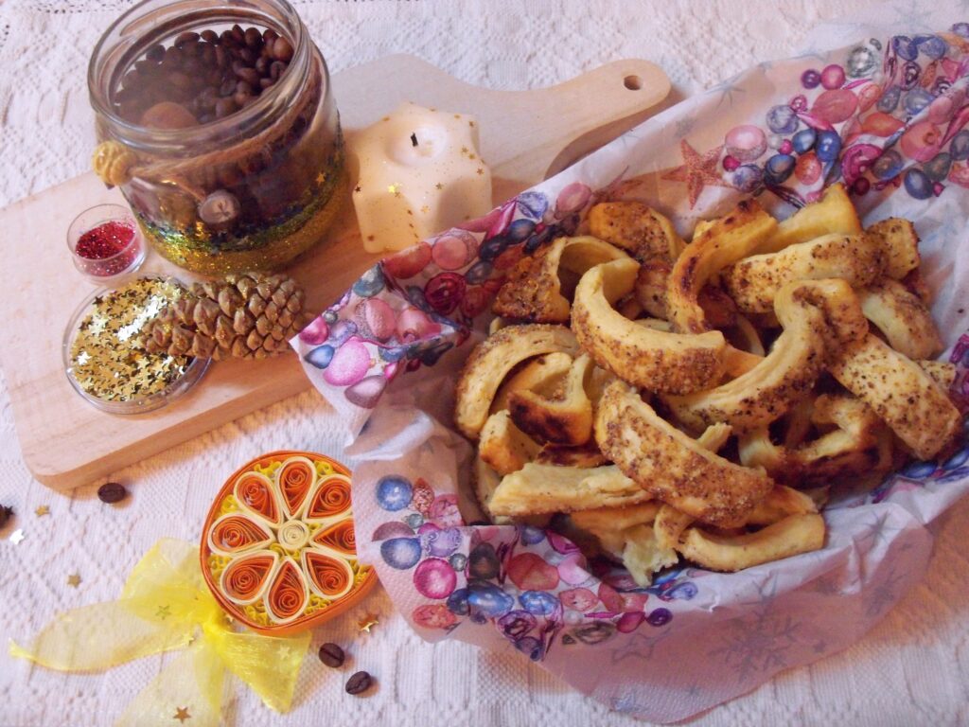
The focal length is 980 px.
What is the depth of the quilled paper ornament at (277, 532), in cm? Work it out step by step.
Opposite edges: (287, 451), (287, 635)
Real size ≈ 7.1 cm
Apparent size = 635 − 451 = 184 px
Distance = focal length × real size ÷ apparent size = 980 × 7.1 ÷ 184 = 37.8 cm
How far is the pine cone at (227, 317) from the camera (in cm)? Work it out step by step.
Opposite edges: (141, 329), (313, 315)
Real size ≈ 6.9 cm
Apparent size = √((313 − 141)² + (329 − 315)²) = 173 px
Distance = focal length × real size ÷ apparent size = 980 × 6.9 ÷ 173 = 39.1 cm
